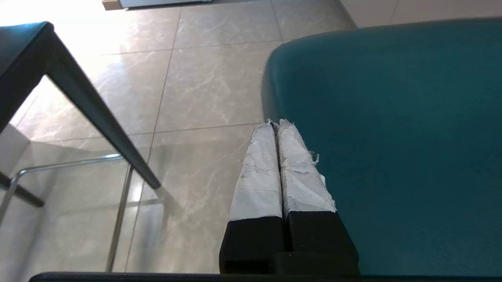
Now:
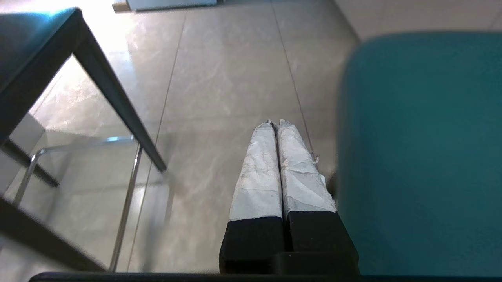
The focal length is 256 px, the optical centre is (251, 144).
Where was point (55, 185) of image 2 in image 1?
[40, 205]
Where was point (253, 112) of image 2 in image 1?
[252, 121]
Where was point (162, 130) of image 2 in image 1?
[156, 142]
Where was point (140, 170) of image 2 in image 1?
[132, 188]
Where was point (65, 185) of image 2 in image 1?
[51, 204]
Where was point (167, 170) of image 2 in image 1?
[161, 188]
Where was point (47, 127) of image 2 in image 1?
[32, 138]
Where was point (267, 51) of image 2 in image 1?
[267, 53]
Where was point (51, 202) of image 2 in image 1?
[35, 225]
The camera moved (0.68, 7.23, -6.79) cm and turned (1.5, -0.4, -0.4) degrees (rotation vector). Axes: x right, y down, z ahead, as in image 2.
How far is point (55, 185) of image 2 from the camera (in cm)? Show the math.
In image 1: (40, 205)
Lens distortion: small
With the camera's turn undone = (40, 205) rotated by (-1.5, 0.4, 0.4) degrees = (41, 210)
Parallax in y = 210 - 185 = 25 px
Pixels from centre = 210 - 144 = 66 px
Depth = (focal length * move down - pixels from centre * move ahead) / parallax = (256 * 7.23 - 66 * (-6.79)) / 25 = (1850.88 - (-448.14)) / 25 = 2299.02 / 25 = 92.0 cm
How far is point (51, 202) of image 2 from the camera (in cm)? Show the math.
In image 1: (35, 225)
Lens distortion: small
With the camera's turn undone = (35, 225) rotated by (-1.5, 0.4, 0.4) degrees = (36, 230)
Parallax in y = 230 - 202 = 28 px
Pixels from centre = 230 - 144 = 86 px
Depth = (focal length * move down - pixels from centre * move ahead) / parallax = (256 * 7.23 - 86 * (-6.79)) / 28 = (1850.88 - (-583.94)) / 28 = 2434.82 / 28 = 87.0 cm
